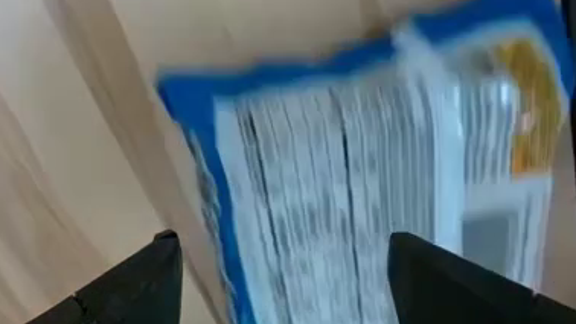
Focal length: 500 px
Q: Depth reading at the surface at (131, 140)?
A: 153 millimeters
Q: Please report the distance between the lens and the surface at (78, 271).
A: 163 millimeters
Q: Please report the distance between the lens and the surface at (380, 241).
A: 182 millimeters
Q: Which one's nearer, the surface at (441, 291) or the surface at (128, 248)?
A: The surface at (441, 291)
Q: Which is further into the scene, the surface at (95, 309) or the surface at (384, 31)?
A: The surface at (384, 31)
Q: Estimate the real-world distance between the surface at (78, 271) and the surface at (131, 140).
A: 51 millimeters
